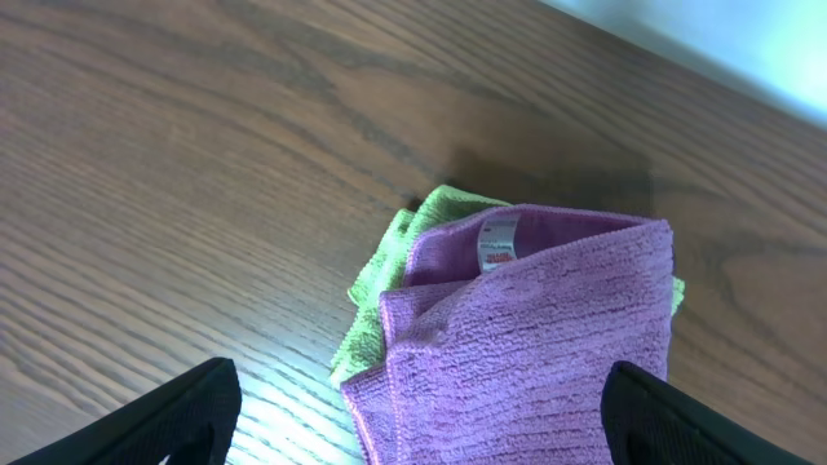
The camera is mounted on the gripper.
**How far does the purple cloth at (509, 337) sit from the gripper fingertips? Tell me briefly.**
Distance is 96 mm.

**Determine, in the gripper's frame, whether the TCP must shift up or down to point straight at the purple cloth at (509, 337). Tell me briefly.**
The gripper should go down.

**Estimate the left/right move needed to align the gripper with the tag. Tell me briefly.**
Estimate: 43 mm right.

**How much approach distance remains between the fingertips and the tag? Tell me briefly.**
The tag: 131 mm.

